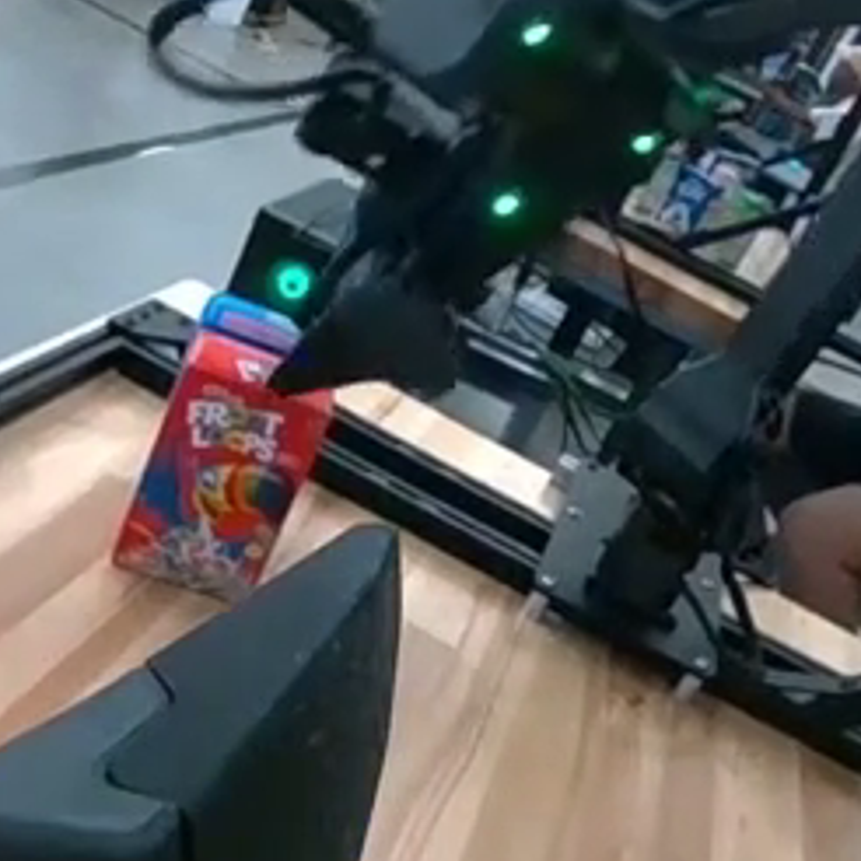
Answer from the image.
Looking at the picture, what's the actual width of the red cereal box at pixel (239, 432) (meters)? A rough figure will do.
0.07
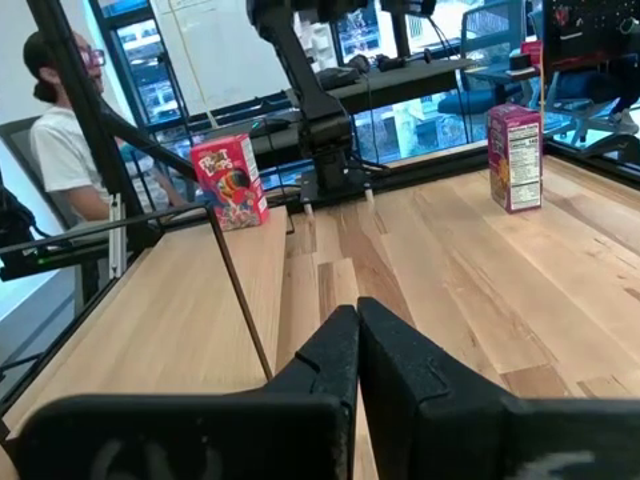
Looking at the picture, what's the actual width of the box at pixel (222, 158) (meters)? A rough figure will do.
0.08
